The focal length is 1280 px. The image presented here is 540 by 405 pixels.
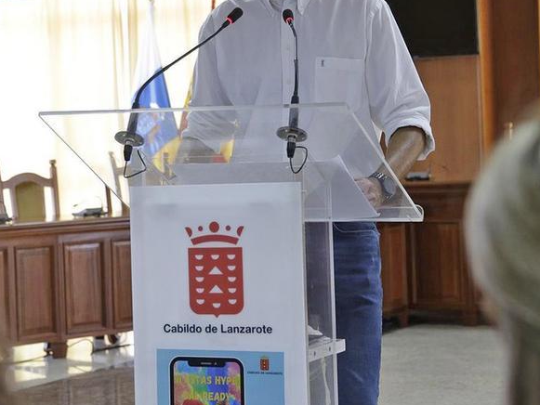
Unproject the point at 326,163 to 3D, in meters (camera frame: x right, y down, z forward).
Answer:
(0.11, -0.08, 2.54)

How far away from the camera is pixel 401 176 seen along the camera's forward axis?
294 cm

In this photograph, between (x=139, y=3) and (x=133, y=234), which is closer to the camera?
(x=133, y=234)

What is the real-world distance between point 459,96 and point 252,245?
780 centimetres

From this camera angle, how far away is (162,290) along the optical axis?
2599 mm

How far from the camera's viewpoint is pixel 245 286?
2544 millimetres

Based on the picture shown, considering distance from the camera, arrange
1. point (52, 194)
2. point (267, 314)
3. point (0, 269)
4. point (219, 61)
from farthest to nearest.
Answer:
point (52, 194), point (0, 269), point (219, 61), point (267, 314)

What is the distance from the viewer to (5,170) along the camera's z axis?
12157mm

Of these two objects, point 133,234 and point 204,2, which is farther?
point 204,2

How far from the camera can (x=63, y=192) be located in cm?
1169

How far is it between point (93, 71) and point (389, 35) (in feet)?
29.3

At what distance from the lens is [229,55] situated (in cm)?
321

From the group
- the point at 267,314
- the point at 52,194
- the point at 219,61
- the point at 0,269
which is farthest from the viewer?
the point at 52,194

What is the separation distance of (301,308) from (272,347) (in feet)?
0.33

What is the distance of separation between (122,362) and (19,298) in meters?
0.77

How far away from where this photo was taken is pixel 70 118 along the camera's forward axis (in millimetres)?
2614

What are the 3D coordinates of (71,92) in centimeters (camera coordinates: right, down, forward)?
(-185, -102, 1187)

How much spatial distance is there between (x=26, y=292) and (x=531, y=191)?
7491mm

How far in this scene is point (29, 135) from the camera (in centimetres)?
1206

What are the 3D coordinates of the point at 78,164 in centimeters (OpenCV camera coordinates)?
(-175, -34, 1166)

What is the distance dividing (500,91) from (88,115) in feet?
26.8

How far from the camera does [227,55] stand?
321cm

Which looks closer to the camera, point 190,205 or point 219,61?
point 190,205
